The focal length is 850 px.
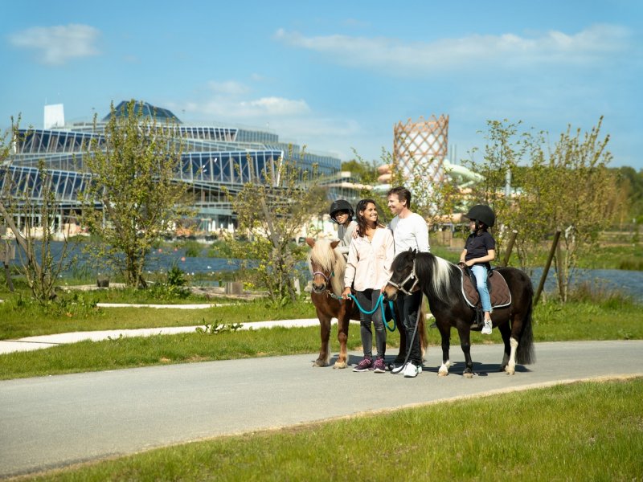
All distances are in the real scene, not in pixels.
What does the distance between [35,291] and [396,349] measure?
8.36 metres

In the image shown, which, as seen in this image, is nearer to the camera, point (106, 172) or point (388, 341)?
point (388, 341)

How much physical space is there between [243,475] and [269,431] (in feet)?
5.19

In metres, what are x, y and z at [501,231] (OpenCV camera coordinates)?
(4.73, -0.24, 22.33)

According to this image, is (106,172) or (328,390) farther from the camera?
(106,172)

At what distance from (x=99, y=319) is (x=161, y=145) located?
7.32 meters

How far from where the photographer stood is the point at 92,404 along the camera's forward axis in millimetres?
8188

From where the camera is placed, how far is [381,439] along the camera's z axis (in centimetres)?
652

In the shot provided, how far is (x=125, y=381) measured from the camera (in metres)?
9.73

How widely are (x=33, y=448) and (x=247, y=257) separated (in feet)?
45.8

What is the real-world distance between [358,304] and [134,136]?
1318 cm

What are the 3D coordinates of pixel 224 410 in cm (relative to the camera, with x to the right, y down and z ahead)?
(-91, 160, 798)

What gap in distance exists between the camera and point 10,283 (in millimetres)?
20672

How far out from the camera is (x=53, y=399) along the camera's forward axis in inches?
332

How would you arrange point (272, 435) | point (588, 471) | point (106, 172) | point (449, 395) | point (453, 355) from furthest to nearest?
point (106, 172), point (453, 355), point (449, 395), point (272, 435), point (588, 471)

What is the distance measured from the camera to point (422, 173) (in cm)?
2434

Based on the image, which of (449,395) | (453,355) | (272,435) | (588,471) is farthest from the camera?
(453,355)

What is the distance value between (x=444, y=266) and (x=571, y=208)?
14564mm

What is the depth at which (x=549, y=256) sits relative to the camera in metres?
21.0

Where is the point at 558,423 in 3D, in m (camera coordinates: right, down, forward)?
(1.97, 1.52, 7.09)

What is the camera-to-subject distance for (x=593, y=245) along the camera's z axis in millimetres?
24375

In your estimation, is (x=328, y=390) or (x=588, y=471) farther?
(x=328, y=390)

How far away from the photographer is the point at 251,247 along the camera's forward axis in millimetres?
19797
